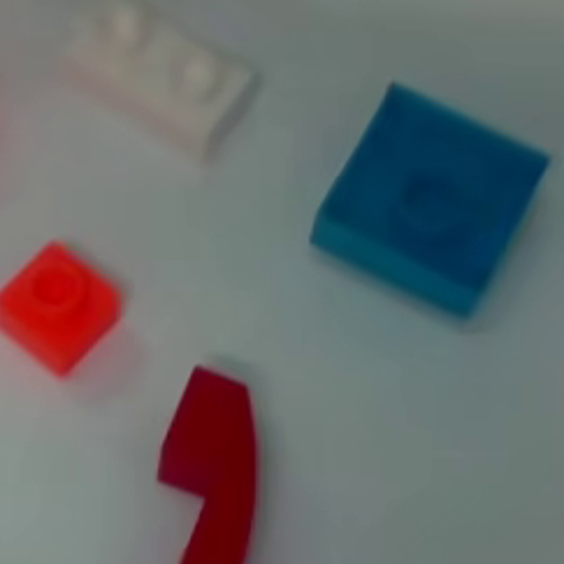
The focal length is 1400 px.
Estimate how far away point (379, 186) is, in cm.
24.4
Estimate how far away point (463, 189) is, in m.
0.25
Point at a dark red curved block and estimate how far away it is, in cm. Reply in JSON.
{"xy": [207, 458], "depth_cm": 22.2}
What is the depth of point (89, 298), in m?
0.23
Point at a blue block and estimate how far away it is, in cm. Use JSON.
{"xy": [425, 205], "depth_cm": 24.5}
